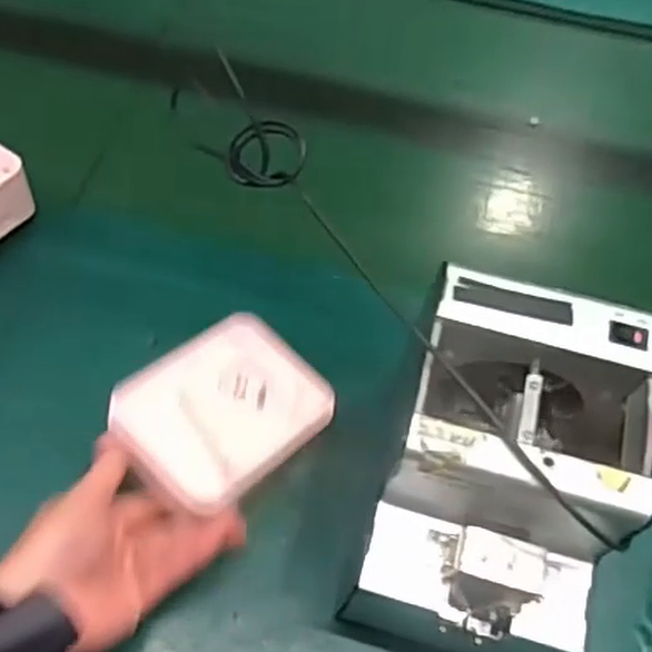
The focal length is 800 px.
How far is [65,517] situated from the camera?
414mm

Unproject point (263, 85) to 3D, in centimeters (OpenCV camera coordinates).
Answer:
(-7.1, -24.4, 86.0)

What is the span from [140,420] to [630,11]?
0.697 m

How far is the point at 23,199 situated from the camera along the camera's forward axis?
60.1cm

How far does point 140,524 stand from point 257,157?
23.9cm

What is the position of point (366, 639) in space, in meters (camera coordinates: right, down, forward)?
(0.024, 0.200, 0.492)

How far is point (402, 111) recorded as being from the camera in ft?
3.071

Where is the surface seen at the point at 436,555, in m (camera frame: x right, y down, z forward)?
(0.059, 0.129, 0.440)

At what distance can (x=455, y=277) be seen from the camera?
45.9 centimetres

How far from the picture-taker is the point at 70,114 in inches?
26.62

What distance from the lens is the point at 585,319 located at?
17.88 inches

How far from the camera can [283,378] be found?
528 mm

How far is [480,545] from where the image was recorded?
42.1 centimetres

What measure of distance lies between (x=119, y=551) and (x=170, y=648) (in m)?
0.069

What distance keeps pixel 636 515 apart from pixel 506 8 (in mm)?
650

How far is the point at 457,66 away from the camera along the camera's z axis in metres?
0.925
